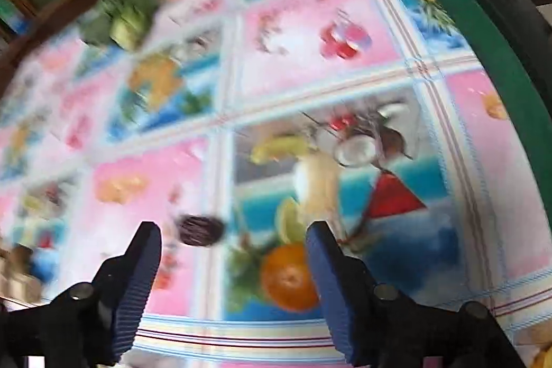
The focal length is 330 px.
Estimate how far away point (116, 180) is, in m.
0.258
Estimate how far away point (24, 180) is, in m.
0.353
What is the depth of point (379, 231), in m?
0.144
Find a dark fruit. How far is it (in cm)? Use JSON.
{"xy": [201, 228], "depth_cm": 18.1}
